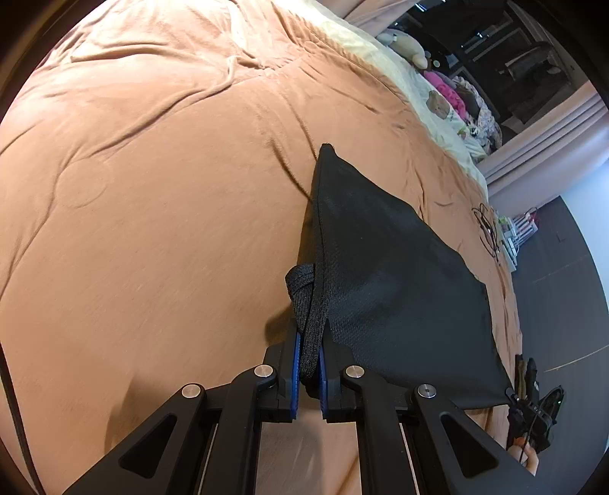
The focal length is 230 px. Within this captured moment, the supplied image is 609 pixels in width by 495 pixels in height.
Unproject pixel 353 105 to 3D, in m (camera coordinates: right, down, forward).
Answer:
(0.109, -0.372, 0.460)

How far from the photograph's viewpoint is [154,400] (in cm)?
9.4

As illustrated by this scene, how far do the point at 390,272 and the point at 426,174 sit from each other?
43.9cm

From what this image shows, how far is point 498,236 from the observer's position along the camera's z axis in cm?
81.5

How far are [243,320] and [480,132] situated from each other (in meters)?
1.792

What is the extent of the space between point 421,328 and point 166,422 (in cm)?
22.4

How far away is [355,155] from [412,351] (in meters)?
0.290

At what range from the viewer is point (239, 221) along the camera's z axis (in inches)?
6.82

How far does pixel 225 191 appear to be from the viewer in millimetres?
177

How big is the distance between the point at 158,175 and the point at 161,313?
0.350 ft

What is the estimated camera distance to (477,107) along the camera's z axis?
1011 millimetres

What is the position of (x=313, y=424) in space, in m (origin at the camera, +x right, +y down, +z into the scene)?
(0.004, 0.116, 0.138)

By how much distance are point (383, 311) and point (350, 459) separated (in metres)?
0.131

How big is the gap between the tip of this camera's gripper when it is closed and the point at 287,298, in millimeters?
44

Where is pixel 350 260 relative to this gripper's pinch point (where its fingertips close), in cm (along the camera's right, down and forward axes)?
(3.4, -3.6, 5.2)

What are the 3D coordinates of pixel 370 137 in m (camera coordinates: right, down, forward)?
(0.126, -0.252, 0.414)

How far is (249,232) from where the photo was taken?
0.175 metres

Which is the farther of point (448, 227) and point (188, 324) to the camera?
point (448, 227)

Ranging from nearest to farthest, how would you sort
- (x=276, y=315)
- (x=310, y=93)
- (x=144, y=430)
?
1. (x=144, y=430)
2. (x=276, y=315)
3. (x=310, y=93)

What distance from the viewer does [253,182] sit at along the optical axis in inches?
7.76

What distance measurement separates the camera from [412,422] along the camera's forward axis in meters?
0.056

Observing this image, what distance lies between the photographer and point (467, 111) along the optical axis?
3.469 feet

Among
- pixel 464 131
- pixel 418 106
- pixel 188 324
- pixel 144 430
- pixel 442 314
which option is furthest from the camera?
pixel 464 131

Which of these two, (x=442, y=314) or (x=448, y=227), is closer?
(x=442, y=314)

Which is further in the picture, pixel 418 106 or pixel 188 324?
pixel 418 106

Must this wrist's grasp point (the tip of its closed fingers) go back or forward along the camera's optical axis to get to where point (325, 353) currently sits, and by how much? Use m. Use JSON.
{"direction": "back", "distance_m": 0.047}

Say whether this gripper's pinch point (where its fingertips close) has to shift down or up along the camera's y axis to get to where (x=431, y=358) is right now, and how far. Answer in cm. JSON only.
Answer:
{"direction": "down", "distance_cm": 6.5}
